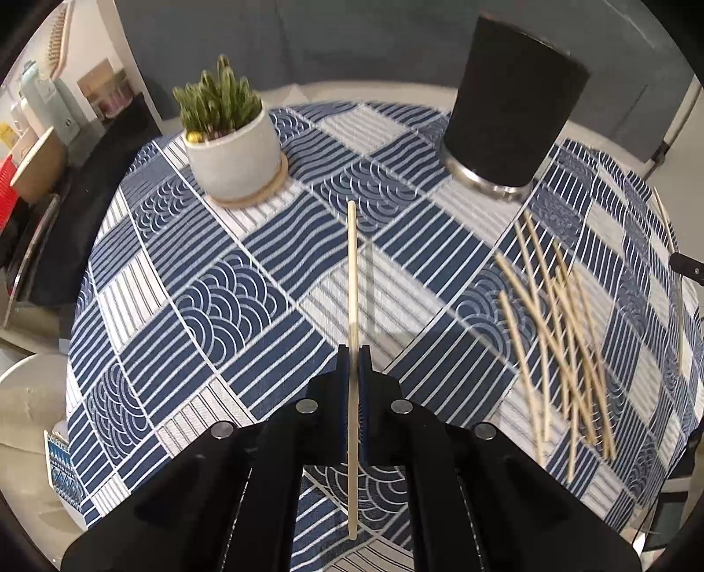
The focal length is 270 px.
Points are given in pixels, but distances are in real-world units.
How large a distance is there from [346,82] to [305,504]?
47.7 centimetres

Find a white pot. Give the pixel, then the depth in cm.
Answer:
[233,145], 15.8 cm

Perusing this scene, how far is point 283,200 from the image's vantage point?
0.221m

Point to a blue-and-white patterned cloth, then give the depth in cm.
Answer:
(220, 286), 18.8 cm

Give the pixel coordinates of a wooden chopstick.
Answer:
(352, 273)

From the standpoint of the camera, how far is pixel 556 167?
0.264m

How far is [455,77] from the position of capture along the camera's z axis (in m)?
0.300

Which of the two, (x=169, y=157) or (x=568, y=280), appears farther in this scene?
(x=169, y=157)

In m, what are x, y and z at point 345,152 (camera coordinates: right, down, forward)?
(-0.006, -0.134, 0.247)

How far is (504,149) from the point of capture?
0.185 meters

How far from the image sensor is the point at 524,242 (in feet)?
0.680

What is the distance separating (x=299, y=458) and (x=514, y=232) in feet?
0.801

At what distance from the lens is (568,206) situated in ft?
0.770

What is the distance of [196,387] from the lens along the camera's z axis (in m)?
0.156

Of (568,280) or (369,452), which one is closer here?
(369,452)

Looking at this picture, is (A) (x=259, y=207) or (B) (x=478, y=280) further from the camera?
(A) (x=259, y=207)

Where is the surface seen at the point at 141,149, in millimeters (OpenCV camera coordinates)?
(-313, -206, 274)

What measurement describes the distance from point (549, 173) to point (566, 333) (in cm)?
21.6

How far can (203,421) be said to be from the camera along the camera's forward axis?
0.483 feet

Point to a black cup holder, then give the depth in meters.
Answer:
(511, 115), 0.155 meters

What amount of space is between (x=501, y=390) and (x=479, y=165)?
0.637 ft
